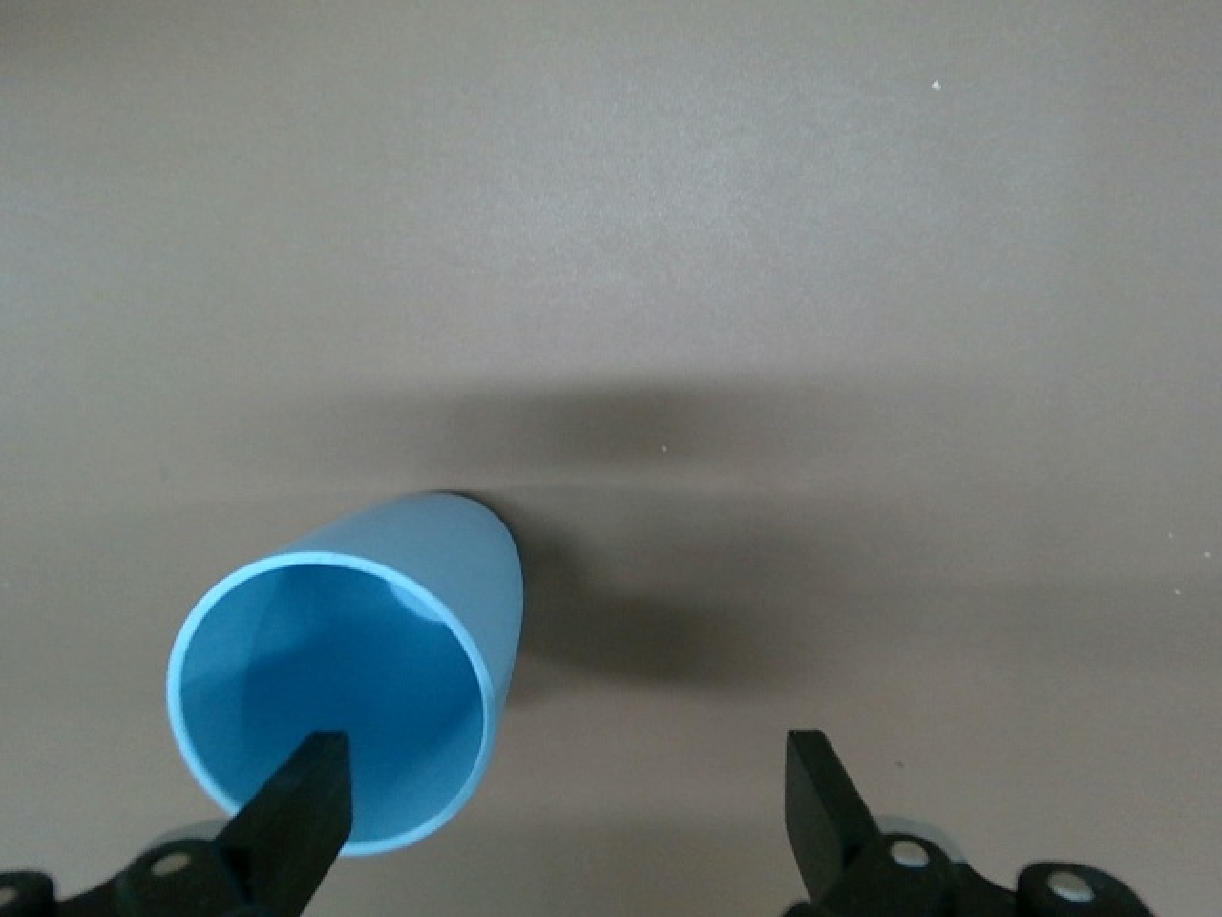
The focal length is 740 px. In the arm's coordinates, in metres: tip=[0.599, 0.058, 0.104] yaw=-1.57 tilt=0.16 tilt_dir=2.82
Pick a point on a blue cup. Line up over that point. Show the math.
Blue cup: at (344, 698)
Going straight down, the gripper lands at: (605, 556)
Gap right in the picture ≈ -0.083 m
Gap up in the picture ≈ -0.030 m
Picture right, in the arm's axes = (cos(yaw), sin(yaw)) = (cos(-1.57), sin(-1.57)) = (0.001, -1.000)
Picture up, in the arm's axes = (-sin(yaw), cos(yaw)) = (1.000, 0.001)
Move = gap right × picture right + gap up × picture up = -0.083 × (0.001, -1.000) + (-0.030) × (1.000, 0.001) = (-0.030, 0.083) m
New position = tip + move = (0.599, 0.058) + (-0.030, 0.083) = (0.569, 0.141) m
Distance to move = √((-0.030)² + 0.083²) = 0.088 m
Already lined up (within 0.02 m)? 0.088 ≥ 0.02, so no
